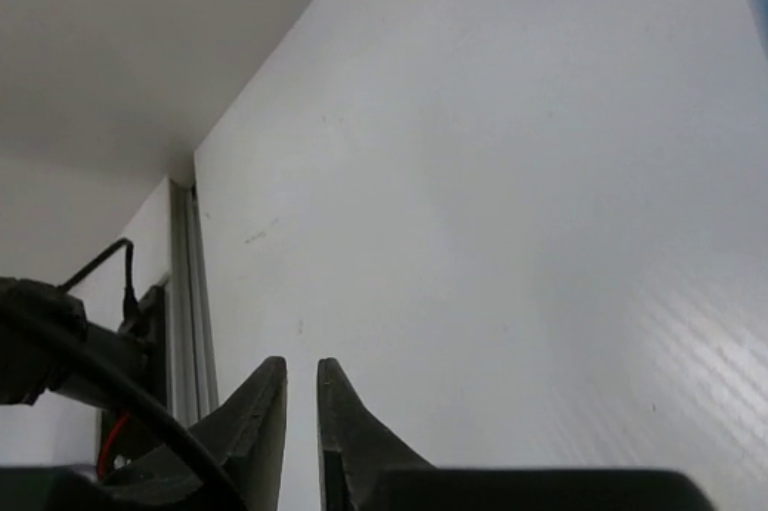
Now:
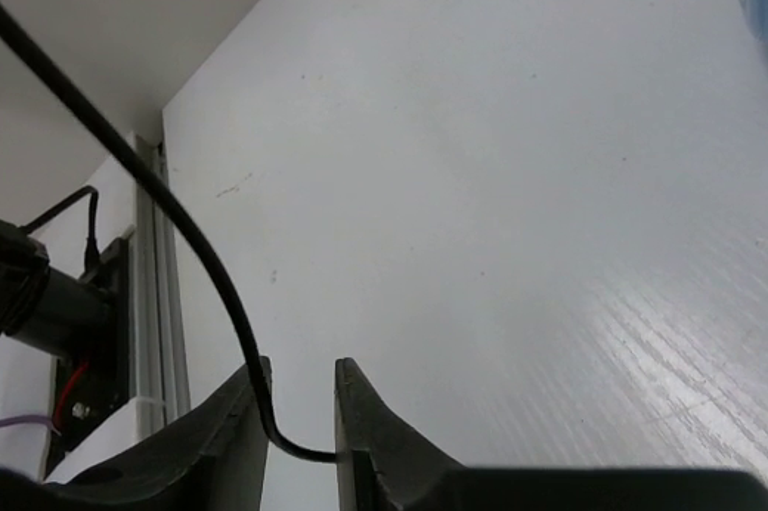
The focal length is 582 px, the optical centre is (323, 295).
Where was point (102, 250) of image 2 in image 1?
[139, 298]
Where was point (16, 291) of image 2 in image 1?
[55, 352]
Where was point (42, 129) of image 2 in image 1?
[79, 181]
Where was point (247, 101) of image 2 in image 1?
[271, 143]
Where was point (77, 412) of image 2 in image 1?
[118, 465]
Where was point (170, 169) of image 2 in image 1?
[202, 214]
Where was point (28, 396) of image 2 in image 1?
[76, 447]
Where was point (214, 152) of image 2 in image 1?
[242, 197]
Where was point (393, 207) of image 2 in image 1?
[416, 255]
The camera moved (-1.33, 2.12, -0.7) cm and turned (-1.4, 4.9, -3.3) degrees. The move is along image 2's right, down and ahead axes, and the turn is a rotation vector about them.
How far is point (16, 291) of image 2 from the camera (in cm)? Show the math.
Same point in image 1: (55, 352)
Lens distortion: small
Without the rotation = (55, 352) rotated by (1.4, -4.9, 3.3) degrees = (-10, 322)
Shift in y = 322 - 291 = 31 px
Pixels from centre = 322 - 295 = 27 px
Depth = (focal length × move down - pixels from centre × move ahead) / shift = (582 × 2.12 - 27 × (-0.7)) / 31 = (1233.84 - (-18.9)) / 31 = 1252.74 / 31 = 40.4 cm
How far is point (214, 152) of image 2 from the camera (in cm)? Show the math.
Same point in image 1: (242, 197)
Lens distortion: small
Without the rotation = (242, 197) rotated by (1.4, -4.9, 3.3) degrees = (196, 175)
Shift in y = 175 - 152 = 23 px
Pixels from centre = 175 - 295 = -120 px
Depth = (focal length × move down - pixels from centre × move ahead) / shift = (582 × 2.12 - (-120) × (-0.7)) / 23 = (1233.84 - 84) / 23 = 1149.84 / 23 = 50.0 cm
